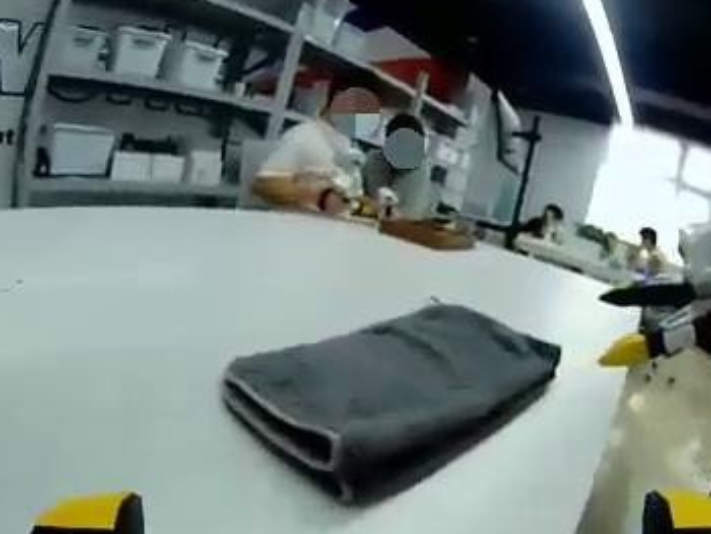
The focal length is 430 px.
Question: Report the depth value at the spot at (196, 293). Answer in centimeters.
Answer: 53.3 centimeters, roughly.

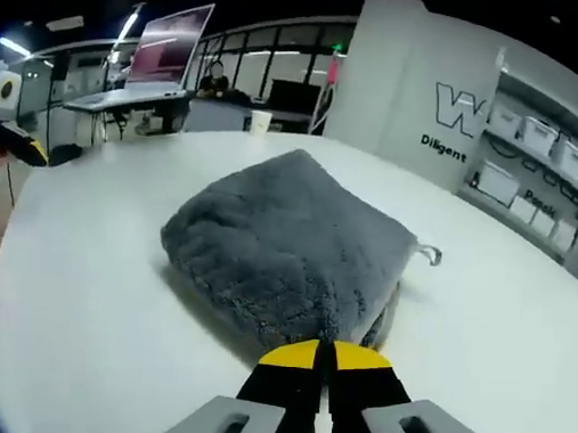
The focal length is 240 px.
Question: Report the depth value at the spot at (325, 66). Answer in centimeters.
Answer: 324.9 centimeters, roughly.

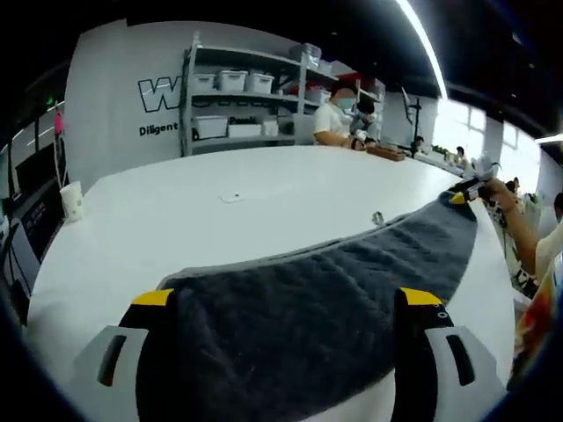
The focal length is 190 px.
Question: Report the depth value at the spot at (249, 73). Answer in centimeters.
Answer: 222.5 centimeters, roughly.

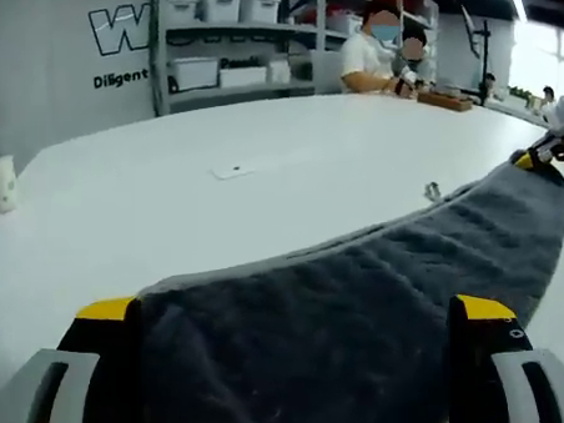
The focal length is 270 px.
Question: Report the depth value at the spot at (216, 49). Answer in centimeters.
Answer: 223.6 centimeters, roughly.

